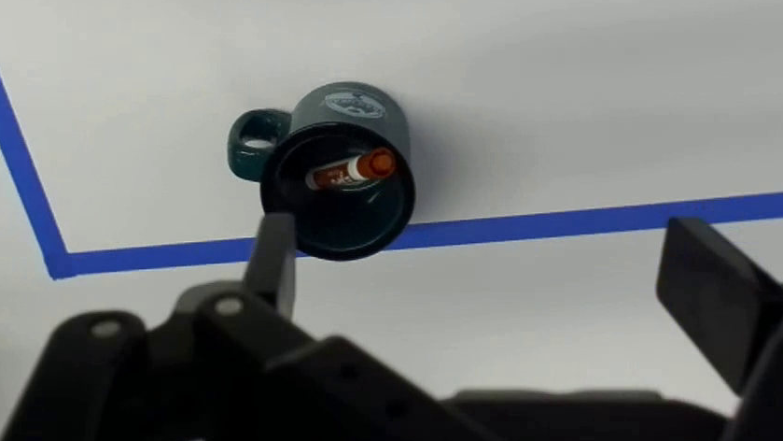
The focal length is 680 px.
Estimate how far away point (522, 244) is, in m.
0.566
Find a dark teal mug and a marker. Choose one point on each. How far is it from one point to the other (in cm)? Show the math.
Dark teal mug: pixel (346, 120), depth ≈ 43.7 cm
Marker: pixel (367, 167), depth ≈ 42.6 cm
Difference across the image ≈ 3.2 cm
Depth difference = 43.7 - 42.6 = 1.1 cm
Total distance = √(difference across the image² + depth difference²) = √(3.2² + 1.1²) = 3.4 cm
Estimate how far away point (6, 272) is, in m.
0.631
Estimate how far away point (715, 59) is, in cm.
48.4
